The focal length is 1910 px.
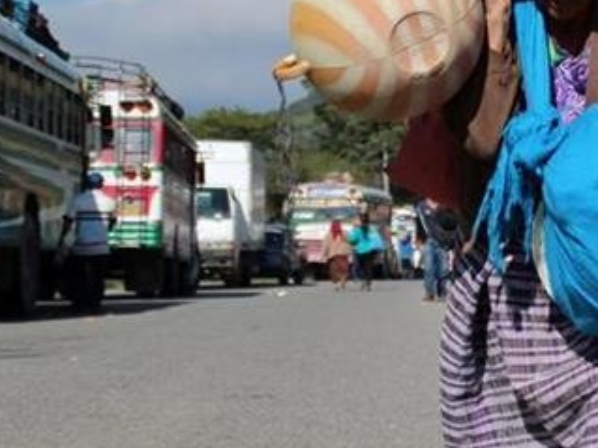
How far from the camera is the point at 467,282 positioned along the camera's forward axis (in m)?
5.28

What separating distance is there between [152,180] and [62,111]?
548cm

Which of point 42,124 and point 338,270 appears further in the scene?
point 338,270

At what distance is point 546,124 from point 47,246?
19.2m

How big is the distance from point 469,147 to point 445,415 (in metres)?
0.78

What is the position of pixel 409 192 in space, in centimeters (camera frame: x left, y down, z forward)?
(-31, -9, 542)

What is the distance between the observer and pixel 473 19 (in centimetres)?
484

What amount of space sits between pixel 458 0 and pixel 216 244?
37452 millimetres

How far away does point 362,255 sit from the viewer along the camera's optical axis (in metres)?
40.8

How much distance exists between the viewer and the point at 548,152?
4.80m

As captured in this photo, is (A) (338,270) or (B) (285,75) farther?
(A) (338,270)

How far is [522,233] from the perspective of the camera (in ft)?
16.4

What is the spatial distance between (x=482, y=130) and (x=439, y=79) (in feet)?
0.86

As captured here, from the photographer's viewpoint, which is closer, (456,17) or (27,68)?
(456,17)

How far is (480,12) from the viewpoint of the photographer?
193 inches

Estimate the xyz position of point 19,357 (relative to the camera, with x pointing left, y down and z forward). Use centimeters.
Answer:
(212, 101, 1467)

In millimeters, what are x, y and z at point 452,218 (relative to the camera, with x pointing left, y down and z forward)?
(-442, -16, 5494)

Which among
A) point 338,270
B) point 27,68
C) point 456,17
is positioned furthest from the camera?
point 338,270

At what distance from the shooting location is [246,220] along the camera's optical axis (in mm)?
45448

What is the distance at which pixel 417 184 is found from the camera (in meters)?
5.31

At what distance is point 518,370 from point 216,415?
17.2 feet

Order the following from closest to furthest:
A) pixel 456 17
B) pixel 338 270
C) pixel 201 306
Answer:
pixel 456 17 < pixel 201 306 < pixel 338 270

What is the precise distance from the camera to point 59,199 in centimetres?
2426
